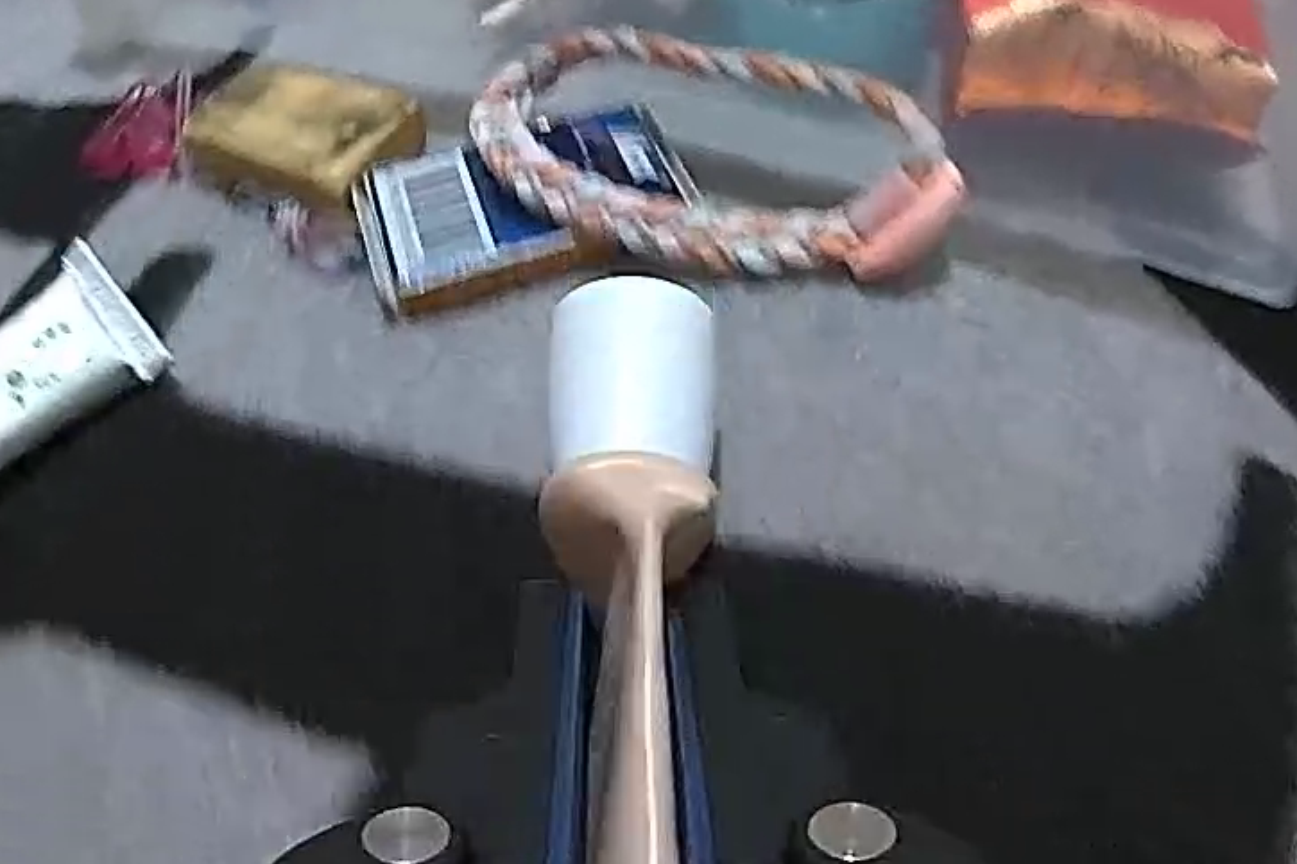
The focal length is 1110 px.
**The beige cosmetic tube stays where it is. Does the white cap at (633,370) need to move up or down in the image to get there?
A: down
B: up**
A

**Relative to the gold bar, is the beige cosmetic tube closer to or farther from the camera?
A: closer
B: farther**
A

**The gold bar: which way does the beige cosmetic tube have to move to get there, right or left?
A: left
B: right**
A

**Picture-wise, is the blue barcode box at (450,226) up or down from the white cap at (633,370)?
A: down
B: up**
B

